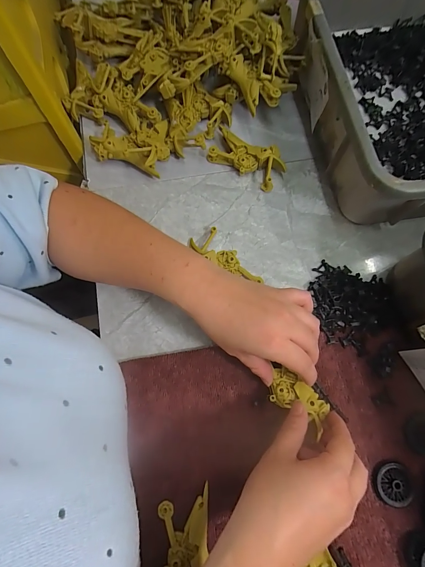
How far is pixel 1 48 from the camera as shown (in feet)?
0.880

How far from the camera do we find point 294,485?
0.205m

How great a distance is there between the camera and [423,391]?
0.303 m

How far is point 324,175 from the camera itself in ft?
1.238

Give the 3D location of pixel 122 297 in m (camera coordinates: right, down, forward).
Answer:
(-0.105, 0.017, 0.341)

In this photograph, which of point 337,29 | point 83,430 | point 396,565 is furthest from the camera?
point 337,29

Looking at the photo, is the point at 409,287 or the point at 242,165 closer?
the point at 409,287

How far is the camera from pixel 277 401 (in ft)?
0.945

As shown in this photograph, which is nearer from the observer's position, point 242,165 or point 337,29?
point 242,165

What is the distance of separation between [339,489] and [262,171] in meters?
0.352

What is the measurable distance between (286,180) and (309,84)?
0.444 ft

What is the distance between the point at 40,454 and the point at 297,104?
0.503 metres

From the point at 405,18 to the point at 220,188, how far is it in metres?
0.411

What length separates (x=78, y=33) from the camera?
0.395 metres

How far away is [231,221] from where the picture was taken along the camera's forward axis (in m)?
0.370

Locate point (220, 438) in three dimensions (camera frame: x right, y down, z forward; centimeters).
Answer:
(0.8, 15.3, 29.0)

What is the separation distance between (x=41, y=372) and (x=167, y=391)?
131 mm

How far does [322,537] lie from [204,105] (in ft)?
1.536

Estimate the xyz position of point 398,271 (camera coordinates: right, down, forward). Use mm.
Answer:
(208, -14, 326)

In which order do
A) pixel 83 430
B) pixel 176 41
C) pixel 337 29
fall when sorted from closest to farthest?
pixel 83 430, pixel 176 41, pixel 337 29

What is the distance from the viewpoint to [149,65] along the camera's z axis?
393 millimetres

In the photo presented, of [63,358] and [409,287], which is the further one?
[409,287]

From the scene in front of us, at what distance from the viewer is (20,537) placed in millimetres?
157
